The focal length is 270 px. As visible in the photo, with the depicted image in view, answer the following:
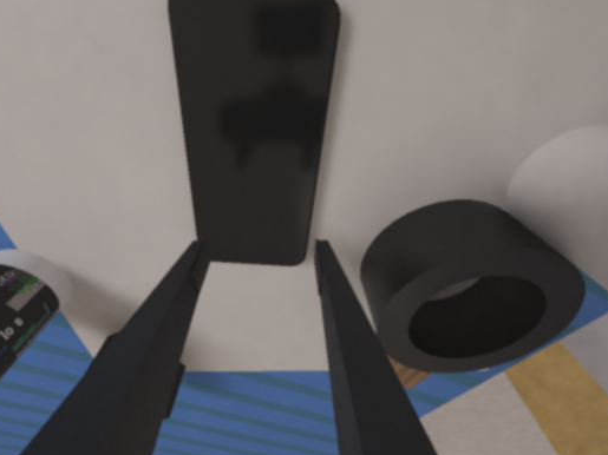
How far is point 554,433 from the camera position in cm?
100.8

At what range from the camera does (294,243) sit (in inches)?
7.19

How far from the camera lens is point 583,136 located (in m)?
0.151

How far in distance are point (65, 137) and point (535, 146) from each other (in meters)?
0.264

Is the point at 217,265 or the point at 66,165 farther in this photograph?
the point at 217,265

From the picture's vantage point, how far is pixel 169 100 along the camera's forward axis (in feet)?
0.441

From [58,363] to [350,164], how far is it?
0.346 m

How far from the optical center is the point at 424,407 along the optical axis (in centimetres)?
34.6

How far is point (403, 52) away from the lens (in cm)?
13.0

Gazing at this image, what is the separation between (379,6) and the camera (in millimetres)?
119

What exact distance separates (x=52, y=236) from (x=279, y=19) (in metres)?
0.202

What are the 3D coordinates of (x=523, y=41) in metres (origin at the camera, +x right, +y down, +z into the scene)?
(0.101, -0.087, 0.131)

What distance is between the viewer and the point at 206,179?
153mm

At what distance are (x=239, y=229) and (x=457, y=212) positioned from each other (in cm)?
13.2

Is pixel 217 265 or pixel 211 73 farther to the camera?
pixel 217 265

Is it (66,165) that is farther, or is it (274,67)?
(66,165)

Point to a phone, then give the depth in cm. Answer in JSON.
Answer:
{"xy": [253, 111], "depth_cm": 13.3}

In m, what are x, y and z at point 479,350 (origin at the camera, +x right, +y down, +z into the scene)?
(0.114, 0.080, 0.196)
